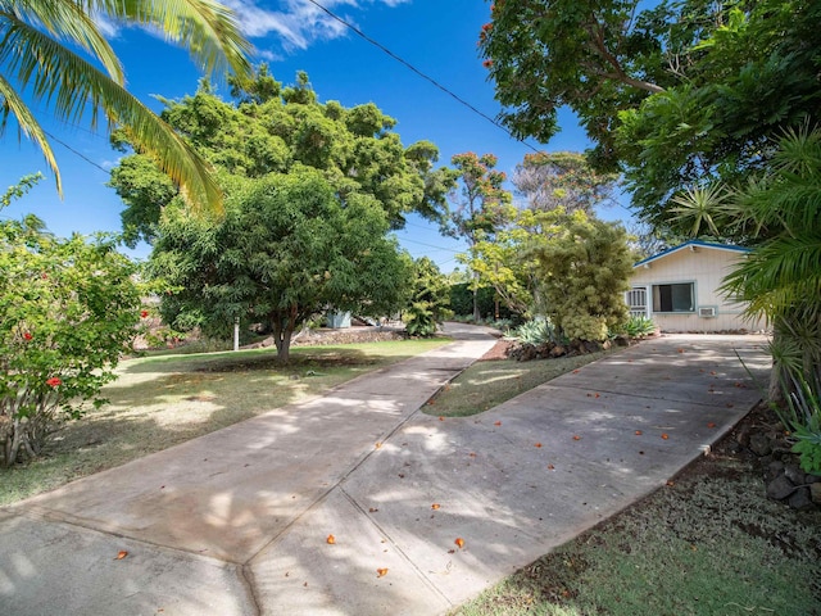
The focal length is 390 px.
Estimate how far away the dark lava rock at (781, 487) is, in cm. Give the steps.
Edge pixels: (769, 497), (788, 480)
Actual size ≈ 19.2 cm
Apparent size = √((788 − 769)² + (497 − 480)²) = 25 px
Depth = focal length × actual size / apparent size = 390 × 19.2 / 25 = 299.5 cm
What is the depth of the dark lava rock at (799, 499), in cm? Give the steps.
Edge pixels: (785, 502), (812, 502)
Actual size ≈ 18.5 cm
Apparent size = 812 − 785 = 27 px
Depth = focal length × actual size / apparent size = 390 × 18.5 / 27 = 267.2 cm
